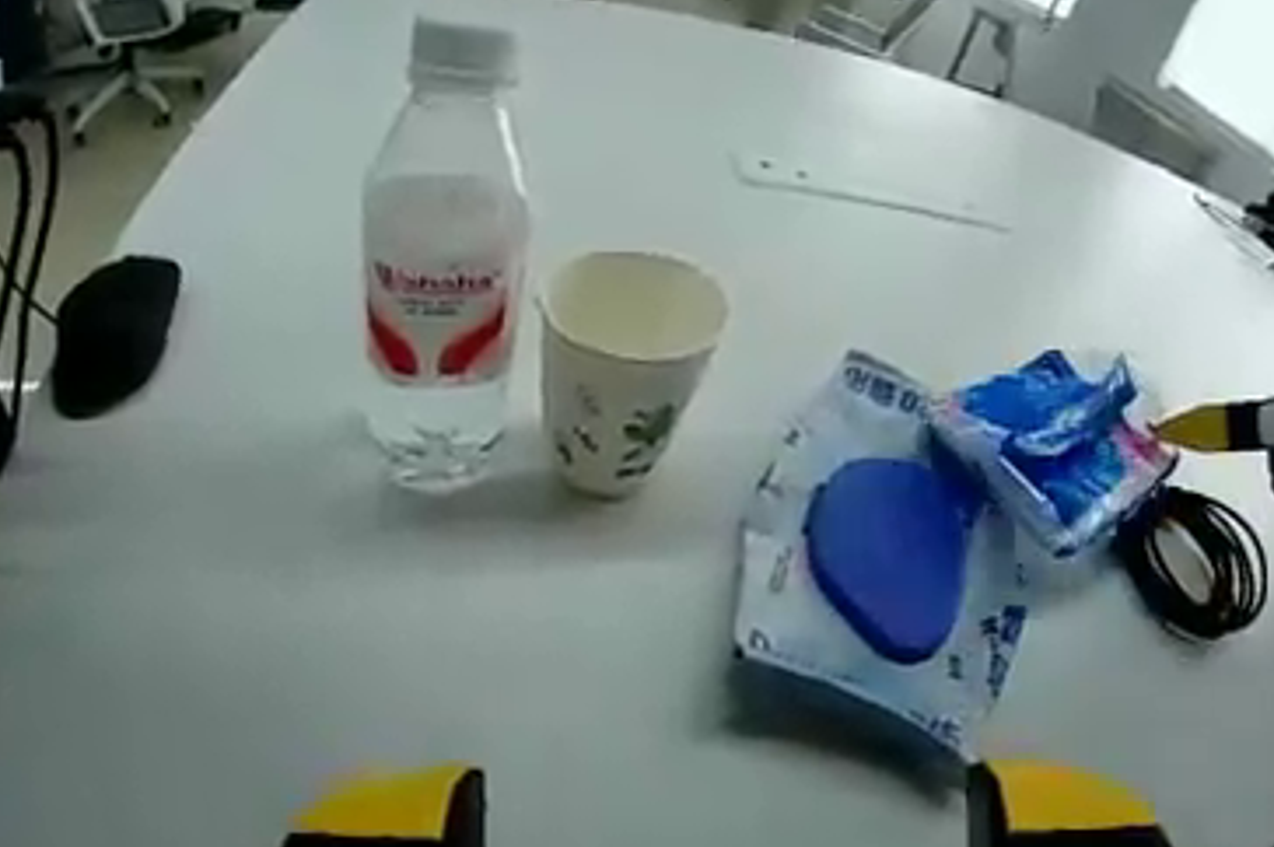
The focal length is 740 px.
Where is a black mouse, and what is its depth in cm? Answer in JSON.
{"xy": [113, 327], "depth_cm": 24.6}
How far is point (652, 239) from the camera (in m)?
0.459
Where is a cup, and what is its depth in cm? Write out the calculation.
Pixel: (631, 320)
Endpoints: (633, 253), (633, 491)
Size in pixels = 491 - 253 = 238 px
True size ≈ 9.5 cm
Depth = focal length × true size / size in pixels = 740 × 9.5 / 238 = 29.5 cm
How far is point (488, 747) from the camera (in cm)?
21.6
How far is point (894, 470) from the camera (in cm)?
34.8
